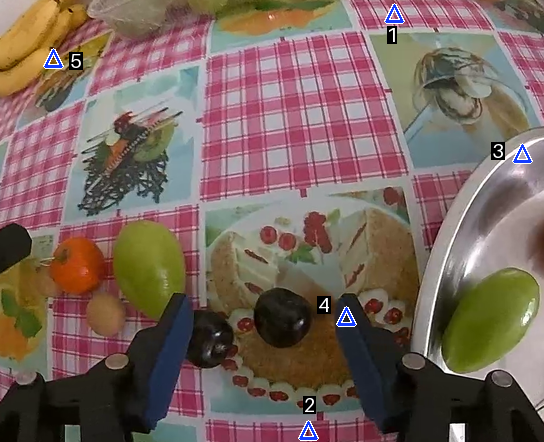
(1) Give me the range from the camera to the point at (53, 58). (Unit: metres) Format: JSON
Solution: {"estimate_m": 0.306}
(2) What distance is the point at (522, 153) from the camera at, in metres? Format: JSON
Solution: {"estimate_m": 0.124}
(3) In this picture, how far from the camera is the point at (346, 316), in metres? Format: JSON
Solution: {"estimate_m": 0.099}
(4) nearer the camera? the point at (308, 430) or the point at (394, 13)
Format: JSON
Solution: {"estimate": "point at (308, 430)"}
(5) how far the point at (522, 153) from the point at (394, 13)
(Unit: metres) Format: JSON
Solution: {"estimate_m": 0.158}
